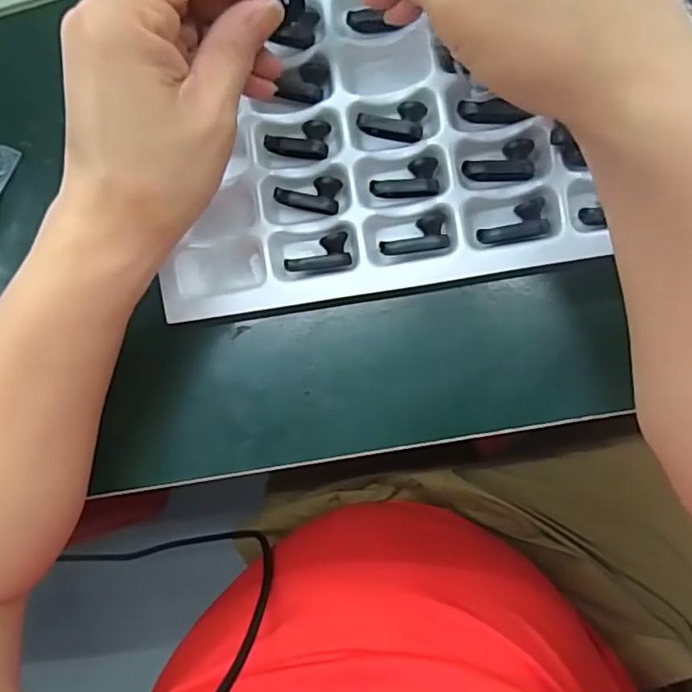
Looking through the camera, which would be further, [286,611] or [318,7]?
[286,611]

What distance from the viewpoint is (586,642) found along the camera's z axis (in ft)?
1.337

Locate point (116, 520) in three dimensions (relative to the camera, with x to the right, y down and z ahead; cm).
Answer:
(-41.2, 31.2, 103.2)

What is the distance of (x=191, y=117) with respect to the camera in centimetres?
23.3

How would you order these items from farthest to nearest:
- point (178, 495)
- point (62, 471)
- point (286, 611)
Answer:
1. point (178, 495)
2. point (286, 611)
3. point (62, 471)

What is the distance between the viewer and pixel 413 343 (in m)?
0.316

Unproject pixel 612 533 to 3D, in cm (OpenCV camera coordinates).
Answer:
(20.7, 14.5, 44.8)

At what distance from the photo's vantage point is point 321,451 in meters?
0.315

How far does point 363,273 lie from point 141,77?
0.136 meters

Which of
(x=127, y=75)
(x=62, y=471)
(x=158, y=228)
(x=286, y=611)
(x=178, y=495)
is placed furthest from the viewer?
(x=178, y=495)

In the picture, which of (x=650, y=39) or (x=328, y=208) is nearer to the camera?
(x=650, y=39)

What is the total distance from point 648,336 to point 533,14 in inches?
5.51

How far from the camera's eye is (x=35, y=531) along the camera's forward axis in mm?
291

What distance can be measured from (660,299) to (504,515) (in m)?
0.290

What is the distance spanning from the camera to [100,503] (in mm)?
998

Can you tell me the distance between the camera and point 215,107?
0.240 m

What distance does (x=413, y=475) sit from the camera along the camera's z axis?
49.2cm

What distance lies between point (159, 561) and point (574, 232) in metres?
1.071

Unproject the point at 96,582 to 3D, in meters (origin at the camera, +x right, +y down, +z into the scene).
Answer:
(-0.455, 0.433, 1.052)

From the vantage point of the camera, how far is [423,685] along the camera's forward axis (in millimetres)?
292

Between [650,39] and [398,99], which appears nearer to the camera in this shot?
[650,39]

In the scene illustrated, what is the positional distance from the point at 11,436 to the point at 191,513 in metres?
0.918

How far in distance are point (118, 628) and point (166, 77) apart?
3.643 feet
